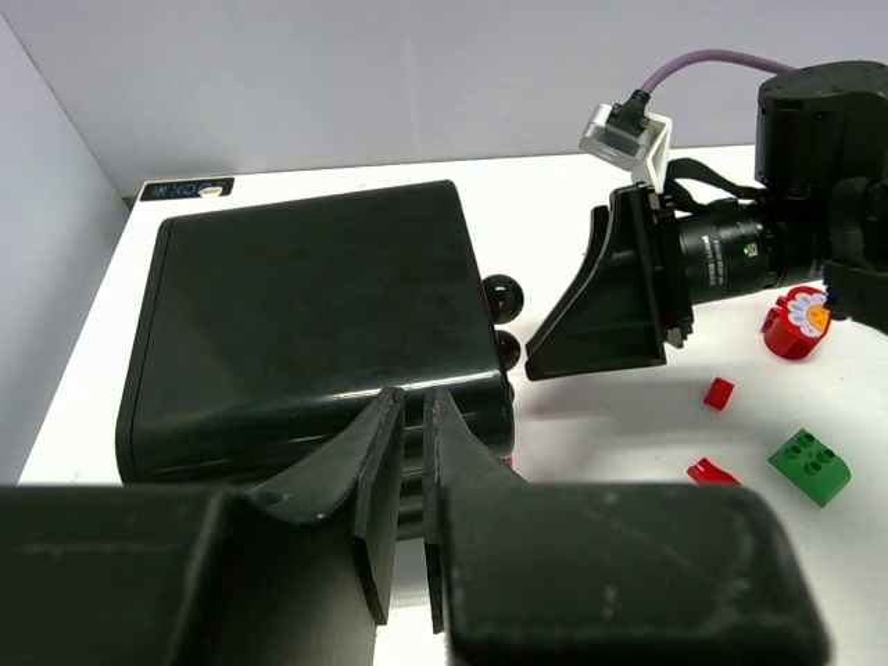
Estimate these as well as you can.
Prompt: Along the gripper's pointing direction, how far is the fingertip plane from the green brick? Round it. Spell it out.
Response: four inches

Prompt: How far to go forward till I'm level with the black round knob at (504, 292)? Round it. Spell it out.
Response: six inches

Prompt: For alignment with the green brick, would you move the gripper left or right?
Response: right

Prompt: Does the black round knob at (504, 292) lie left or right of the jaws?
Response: right

